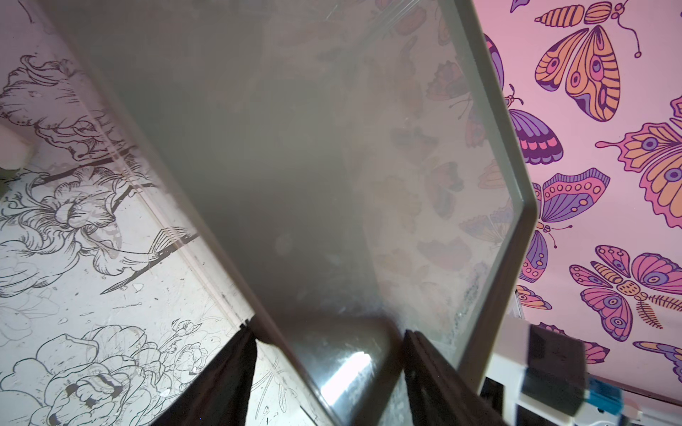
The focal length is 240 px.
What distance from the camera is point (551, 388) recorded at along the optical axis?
0.408ft

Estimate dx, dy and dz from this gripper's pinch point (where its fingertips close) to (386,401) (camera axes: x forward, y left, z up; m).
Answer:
(0.005, -0.024, -0.025)

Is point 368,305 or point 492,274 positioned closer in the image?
point 368,305

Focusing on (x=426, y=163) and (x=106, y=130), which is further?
(x=106, y=130)

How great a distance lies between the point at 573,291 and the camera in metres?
0.56

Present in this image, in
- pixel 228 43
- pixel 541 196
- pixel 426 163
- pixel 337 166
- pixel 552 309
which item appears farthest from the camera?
pixel 552 309

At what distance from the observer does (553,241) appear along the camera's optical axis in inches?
22.31

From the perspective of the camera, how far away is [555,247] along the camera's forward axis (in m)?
0.57

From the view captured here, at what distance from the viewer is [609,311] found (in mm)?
527

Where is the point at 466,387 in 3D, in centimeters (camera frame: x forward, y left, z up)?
(6.8, -3.9, -4.7)

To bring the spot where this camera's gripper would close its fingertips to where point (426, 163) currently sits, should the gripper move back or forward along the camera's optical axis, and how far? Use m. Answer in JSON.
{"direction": "forward", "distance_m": 0.023}

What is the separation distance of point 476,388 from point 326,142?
5.20 inches

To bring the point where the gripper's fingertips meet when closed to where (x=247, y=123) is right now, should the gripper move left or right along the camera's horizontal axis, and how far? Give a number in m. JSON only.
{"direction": "left", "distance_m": 0.022}

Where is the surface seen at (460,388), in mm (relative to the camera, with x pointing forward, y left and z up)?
(67, -37, -48)

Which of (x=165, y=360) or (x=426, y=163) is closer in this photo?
(x=426, y=163)

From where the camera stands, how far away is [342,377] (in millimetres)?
94

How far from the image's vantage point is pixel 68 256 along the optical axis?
0.19 metres

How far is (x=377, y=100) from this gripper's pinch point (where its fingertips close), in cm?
9.5

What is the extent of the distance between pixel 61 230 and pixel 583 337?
954mm

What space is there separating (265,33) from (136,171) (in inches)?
8.35

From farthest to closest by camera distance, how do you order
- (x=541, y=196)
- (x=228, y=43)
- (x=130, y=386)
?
(x=541, y=196) → (x=130, y=386) → (x=228, y=43)

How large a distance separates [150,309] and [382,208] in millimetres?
227

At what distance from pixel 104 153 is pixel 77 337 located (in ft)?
0.46

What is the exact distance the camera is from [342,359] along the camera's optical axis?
3.75 inches

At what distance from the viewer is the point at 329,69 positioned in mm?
85

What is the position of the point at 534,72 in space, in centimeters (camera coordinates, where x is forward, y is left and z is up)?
(50.2, -43.0, 26.8)

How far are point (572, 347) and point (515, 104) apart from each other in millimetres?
584
